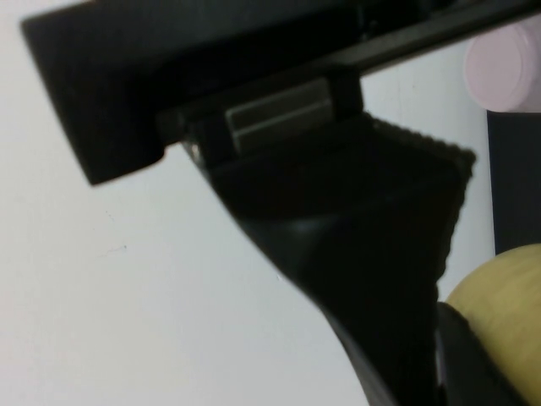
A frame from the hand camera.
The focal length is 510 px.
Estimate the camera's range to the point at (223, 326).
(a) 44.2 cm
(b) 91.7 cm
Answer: (a)
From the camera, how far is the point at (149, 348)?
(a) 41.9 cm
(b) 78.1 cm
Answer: (a)
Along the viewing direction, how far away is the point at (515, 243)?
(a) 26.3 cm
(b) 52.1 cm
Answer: (b)
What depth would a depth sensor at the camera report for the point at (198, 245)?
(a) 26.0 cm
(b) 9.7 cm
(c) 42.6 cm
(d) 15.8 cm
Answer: (c)
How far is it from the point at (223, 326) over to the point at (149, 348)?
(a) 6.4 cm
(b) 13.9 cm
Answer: (a)
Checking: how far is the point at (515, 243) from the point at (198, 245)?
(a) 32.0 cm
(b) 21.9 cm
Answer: (a)
